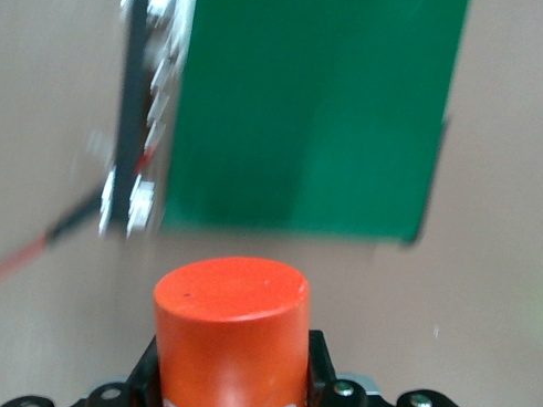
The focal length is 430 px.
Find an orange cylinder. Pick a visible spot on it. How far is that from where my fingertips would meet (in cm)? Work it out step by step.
Where the fingertips would meet: at (239, 353), depth ≈ 16.4 cm
Orange cylinder: at (232, 316), depth ≈ 11.1 cm
Ahead = object depth - fingertip depth = 11.1 - 16.4 = -5.3 cm
Right of the fingertips ≈ 0.2 cm
Down from the fingertips ≈ -3.0 cm
Straight-line distance = sqrt(ahead^2 + right^2 + down^2) = sqrt((-5.3)^2 + 0.2^2 + (-3.0)^2) = 6.1 cm
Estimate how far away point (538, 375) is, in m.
0.427
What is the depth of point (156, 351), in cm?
14.1
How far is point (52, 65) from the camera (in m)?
0.238
